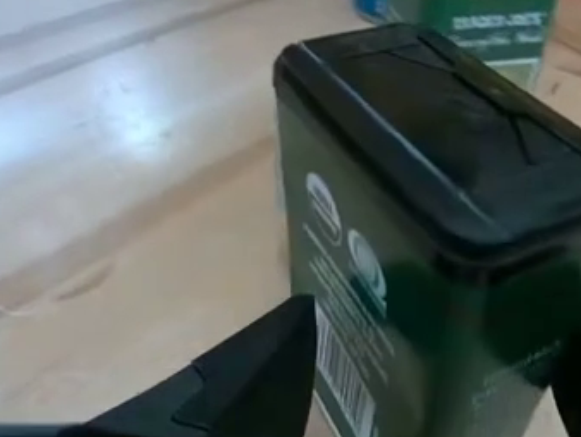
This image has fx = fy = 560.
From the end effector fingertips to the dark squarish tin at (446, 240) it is 5 cm.
